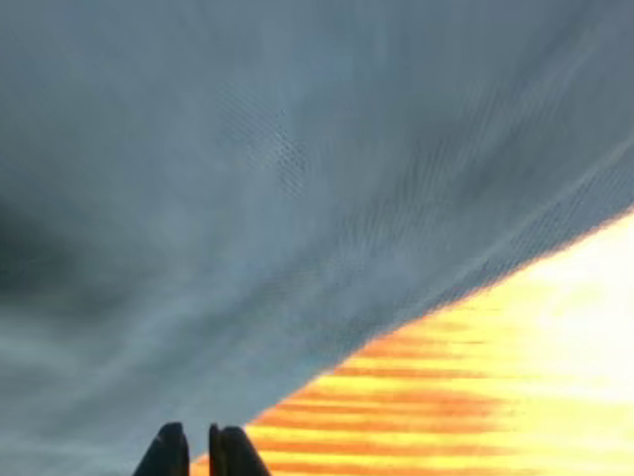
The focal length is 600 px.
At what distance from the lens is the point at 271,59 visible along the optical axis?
0.368ft

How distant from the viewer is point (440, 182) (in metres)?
0.13

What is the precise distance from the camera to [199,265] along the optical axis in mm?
133

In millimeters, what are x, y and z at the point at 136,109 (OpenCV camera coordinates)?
(-36, -26, 115)

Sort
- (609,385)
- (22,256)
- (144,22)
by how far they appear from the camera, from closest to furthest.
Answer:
(144,22)
(22,256)
(609,385)

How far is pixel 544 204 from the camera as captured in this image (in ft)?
0.42

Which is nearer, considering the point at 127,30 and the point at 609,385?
the point at 127,30

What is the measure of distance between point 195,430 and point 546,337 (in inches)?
3.47

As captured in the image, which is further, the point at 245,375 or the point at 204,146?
the point at 245,375

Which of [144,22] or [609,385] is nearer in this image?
[144,22]

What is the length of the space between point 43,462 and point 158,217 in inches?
3.59

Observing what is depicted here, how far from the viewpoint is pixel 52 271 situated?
0.13 metres

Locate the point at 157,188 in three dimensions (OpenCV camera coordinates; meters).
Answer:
(-0.034, -0.011, 0.124)

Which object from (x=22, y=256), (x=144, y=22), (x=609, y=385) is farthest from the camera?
(x=609, y=385)

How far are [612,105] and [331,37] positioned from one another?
0.174 feet

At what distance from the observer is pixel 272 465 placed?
0.16 m

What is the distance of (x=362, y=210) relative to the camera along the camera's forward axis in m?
0.13

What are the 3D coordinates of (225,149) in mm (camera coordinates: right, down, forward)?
(-19, -18, 120)

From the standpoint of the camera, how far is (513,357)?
5.77 inches

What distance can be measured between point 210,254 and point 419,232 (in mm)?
45

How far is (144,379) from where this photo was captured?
0.488 feet

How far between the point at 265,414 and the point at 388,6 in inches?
3.98
